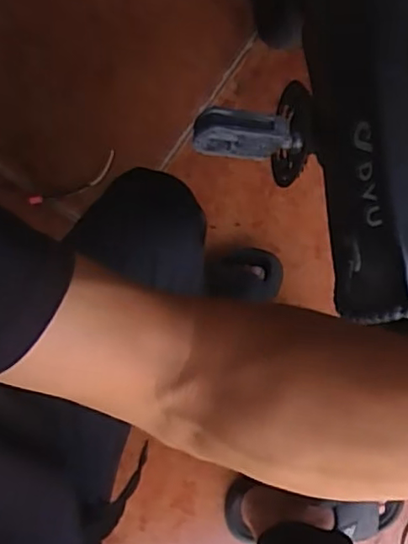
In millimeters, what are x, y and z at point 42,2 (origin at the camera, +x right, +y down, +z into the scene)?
(-274, -460, 1020)

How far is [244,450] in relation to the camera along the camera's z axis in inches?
11.19

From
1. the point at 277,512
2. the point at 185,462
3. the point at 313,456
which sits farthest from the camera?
the point at 185,462

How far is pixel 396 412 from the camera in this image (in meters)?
0.242

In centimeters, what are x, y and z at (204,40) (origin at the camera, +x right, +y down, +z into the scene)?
(0.0, -39.2, 101.2)

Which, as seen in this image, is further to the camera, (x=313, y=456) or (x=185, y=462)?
(x=185, y=462)

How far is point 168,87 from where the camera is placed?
1.020 metres

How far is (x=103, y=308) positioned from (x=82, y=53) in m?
0.859

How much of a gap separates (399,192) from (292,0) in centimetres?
40.6

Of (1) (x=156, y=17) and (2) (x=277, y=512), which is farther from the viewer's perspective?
(1) (x=156, y=17)

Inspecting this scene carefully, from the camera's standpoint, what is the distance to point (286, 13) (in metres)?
0.830

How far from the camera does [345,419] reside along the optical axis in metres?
0.254

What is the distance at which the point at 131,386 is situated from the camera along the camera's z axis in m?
0.305

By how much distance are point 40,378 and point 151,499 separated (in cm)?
69.9

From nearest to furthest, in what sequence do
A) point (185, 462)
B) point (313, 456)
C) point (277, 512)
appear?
point (313, 456), point (277, 512), point (185, 462)

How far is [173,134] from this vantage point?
103.4 cm

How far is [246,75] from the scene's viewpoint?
1.025m

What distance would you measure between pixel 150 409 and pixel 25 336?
0.080 meters

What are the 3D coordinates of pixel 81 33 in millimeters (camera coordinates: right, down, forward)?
(-210, -410, 1027)

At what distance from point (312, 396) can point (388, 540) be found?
30.63 inches

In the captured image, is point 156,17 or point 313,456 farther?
point 156,17

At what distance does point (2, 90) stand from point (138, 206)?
0.612 m

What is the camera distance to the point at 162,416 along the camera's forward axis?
317mm
